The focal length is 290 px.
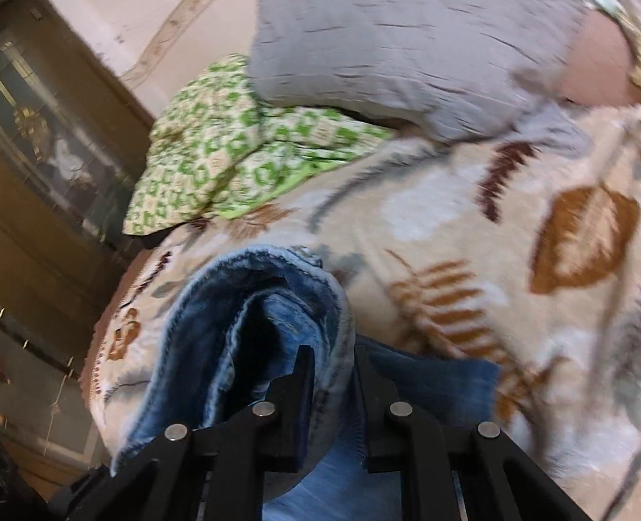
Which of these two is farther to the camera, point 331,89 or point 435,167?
point 331,89

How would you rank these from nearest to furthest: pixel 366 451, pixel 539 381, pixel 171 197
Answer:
pixel 366 451 → pixel 539 381 → pixel 171 197

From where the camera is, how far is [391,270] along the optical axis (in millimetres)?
261

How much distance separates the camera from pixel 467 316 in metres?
0.20

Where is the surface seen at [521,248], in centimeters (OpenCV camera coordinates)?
(17.1, -1.3, 20.3)

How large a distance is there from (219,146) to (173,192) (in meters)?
0.18

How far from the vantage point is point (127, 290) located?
615 millimetres

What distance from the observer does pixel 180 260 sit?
0.52 m

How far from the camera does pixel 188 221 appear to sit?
60.6 centimetres

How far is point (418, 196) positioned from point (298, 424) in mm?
283

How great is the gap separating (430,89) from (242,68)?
1.411 feet

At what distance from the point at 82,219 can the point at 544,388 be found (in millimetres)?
1287

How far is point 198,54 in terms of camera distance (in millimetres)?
768

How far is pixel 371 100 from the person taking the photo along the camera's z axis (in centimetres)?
34.1

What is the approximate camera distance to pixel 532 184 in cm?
22.7

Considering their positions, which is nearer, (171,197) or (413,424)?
(413,424)

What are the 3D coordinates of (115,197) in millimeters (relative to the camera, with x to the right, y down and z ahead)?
(-830, -269, 932)

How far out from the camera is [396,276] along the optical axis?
0.26 meters

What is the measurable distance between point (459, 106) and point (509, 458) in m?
0.33

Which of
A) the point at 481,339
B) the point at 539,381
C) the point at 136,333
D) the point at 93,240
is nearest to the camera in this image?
the point at 539,381

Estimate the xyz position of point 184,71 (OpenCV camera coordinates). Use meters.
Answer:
(-0.525, -0.737, 0.852)

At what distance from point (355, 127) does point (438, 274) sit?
10.94 inches
